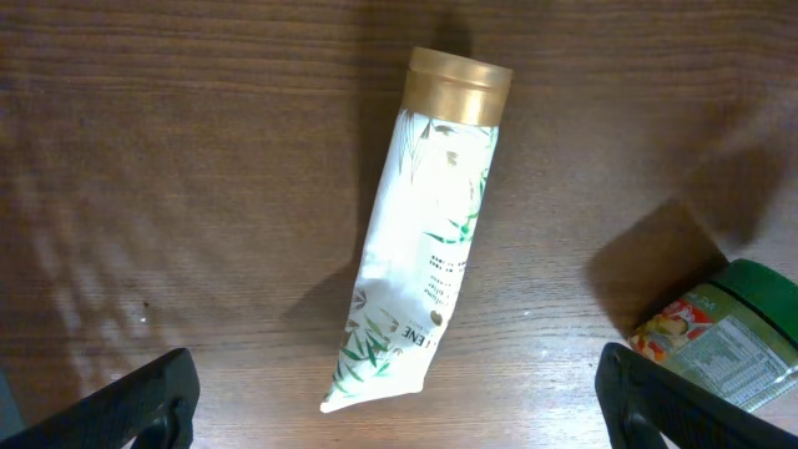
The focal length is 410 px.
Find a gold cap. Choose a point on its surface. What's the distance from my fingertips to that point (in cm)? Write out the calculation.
Where the fingertips would meet: at (395, 368), depth ≈ 9.5 cm
Gold cap: at (455, 86), depth ≈ 16.9 cm
Forward = object depth - fingertip depth = 16.9 - 9.5 = 7.4 cm
Right of the fingertips ≈ 2.4 cm
Down from the fingertips ≈ -9.2 cm
Distance = √(forward² + right² + down²) = √(7.4² + 2.4² + (-9.2)²) = 12.0 cm
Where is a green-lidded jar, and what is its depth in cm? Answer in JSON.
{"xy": [718, 337], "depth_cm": 22.0}
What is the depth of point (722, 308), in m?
0.225
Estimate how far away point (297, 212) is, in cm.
23.5
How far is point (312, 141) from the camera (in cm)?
22.1
